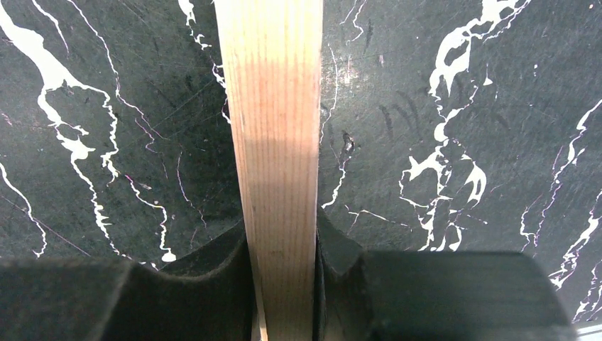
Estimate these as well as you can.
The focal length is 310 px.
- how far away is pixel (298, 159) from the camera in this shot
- 0.077 m
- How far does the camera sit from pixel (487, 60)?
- 0.128 m
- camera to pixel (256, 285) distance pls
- 0.101 m
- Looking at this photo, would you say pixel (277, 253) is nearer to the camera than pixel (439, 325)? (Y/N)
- N
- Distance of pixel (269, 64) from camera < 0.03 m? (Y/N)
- N
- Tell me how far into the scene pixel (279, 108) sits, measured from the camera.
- 0.070 m
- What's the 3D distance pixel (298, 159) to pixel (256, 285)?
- 0.050 m
